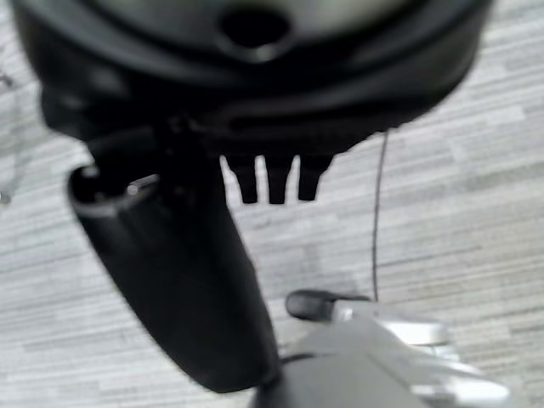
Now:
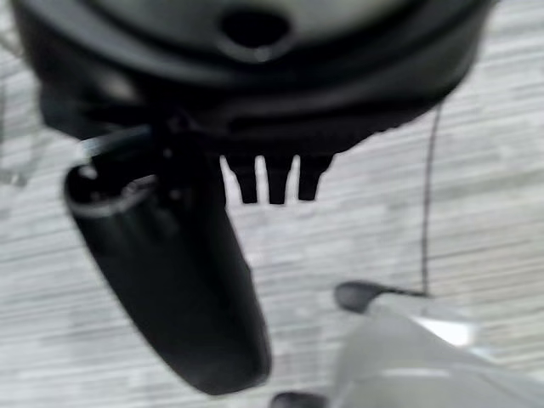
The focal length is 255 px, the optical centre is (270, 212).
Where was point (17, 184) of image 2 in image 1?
[1, 201]
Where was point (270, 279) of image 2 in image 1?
hidden
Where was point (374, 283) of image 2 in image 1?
[324, 291]
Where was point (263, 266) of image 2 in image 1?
hidden
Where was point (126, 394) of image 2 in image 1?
[97, 397]
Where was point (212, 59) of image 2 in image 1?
on the gripper
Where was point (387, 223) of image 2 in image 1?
[337, 231]
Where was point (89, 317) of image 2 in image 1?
[65, 325]
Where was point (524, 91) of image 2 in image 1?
[481, 90]
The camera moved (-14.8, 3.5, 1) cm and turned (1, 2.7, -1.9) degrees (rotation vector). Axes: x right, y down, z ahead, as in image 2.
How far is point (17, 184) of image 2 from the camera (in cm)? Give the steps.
Same point in image 1: (1, 201)
Lens distortion: small
With the camera's turn undone = (1, 201) rotated by (-1, -2.7, 1.9) degrees = (-25, 195)
Parallax in x = -25 − 17 = -42 px
Pixels from centre = -25 − 270 = -295 px
Depth = (focal length × move right − pixels from centre × move ahead) ÷ parallax = (255 × (-14.8) − (-295) × 1) ÷ (-42) = (-3774 − (-295)) ÷ (-42) = -3479 ÷ (-42) = 82.8 cm
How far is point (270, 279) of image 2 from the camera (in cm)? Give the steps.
Same point in image 1: hidden, so can't triangulate
Depth by eye ≈ 60.9 cm
